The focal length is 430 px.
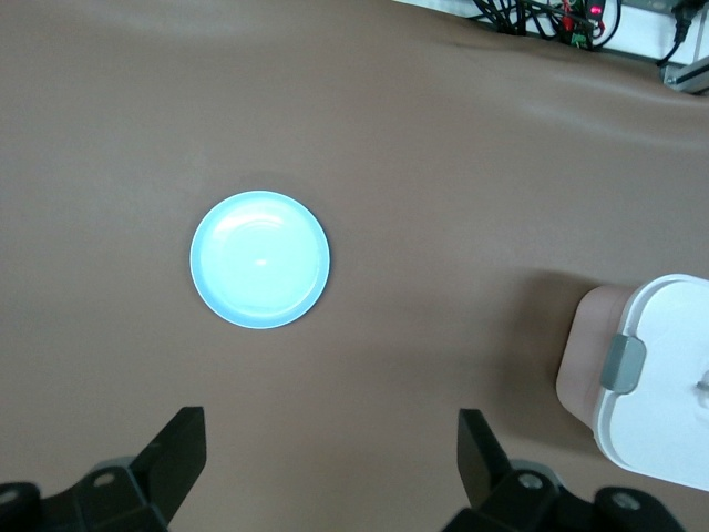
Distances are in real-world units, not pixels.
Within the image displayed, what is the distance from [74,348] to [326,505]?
414 mm

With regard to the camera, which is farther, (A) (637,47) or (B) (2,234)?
(A) (637,47)

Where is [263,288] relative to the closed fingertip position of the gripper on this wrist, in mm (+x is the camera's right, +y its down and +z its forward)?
(-120, -38, 425)

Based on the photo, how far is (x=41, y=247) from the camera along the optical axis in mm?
566

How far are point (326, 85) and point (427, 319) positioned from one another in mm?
358

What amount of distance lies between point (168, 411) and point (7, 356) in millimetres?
223

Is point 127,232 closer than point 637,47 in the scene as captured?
Yes

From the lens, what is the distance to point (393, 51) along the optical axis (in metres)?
0.60

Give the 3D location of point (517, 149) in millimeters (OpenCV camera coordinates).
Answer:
(233, -177, 622)

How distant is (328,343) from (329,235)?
15.2cm

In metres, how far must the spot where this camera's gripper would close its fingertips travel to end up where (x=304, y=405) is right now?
0.47

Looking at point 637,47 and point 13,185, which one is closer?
point 13,185

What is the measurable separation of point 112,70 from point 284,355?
17.56 inches

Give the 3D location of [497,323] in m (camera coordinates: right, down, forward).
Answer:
(0.206, 0.077, 0.631)

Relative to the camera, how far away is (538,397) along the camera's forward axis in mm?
643

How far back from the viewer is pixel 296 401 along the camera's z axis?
1.994 ft

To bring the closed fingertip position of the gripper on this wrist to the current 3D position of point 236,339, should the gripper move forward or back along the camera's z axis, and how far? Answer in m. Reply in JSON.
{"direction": "forward", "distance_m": 0.432}

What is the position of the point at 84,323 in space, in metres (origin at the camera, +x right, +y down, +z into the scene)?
(-0.369, 0.071, 0.576)

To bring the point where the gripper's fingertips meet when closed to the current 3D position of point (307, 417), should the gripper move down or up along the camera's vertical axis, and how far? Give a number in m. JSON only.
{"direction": "down", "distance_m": 0.146}

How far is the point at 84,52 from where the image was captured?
56.1 cm

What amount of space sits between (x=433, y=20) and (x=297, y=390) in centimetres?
55.8

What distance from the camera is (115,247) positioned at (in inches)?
22.65

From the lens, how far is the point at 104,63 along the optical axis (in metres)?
0.56

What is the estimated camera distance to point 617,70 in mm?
632

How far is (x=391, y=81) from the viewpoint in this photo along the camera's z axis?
23.64 inches
